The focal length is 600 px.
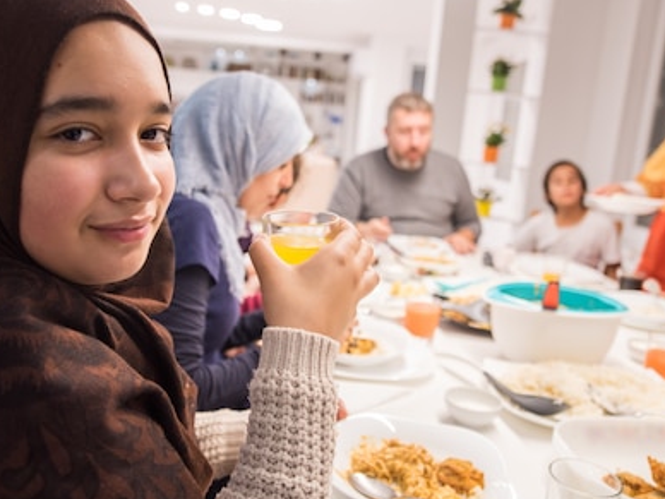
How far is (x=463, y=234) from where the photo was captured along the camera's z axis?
11.6ft

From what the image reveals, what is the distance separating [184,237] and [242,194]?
411 millimetres

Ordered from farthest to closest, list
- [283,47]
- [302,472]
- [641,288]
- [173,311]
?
[283,47], [641,288], [173,311], [302,472]

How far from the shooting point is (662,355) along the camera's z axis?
1561 millimetres

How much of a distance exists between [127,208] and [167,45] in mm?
11414

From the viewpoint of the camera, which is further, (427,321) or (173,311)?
(427,321)

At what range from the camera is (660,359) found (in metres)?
1.56

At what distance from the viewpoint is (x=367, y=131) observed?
10930mm

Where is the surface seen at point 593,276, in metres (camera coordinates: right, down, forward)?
(1.13, 0.12, 2.63)

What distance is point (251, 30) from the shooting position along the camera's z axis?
33.0 feet

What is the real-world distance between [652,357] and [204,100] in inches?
53.7

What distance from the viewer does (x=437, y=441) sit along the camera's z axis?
1100 mm

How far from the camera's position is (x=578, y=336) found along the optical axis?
1511 millimetres

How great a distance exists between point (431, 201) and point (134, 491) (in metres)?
3.35

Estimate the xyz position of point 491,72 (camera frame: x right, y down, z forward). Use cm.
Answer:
(128, -142, 488)

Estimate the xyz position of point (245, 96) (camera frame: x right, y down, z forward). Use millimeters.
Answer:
(-236, -415, 1636)

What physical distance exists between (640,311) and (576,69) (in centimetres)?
337

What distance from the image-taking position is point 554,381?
137 centimetres

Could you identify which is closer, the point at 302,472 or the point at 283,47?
the point at 302,472

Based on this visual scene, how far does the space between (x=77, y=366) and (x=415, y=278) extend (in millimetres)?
2027

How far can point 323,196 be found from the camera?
8572 mm

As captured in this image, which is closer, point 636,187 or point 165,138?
point 165,138

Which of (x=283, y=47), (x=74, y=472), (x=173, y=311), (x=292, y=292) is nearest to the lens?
(x=74, y=472)
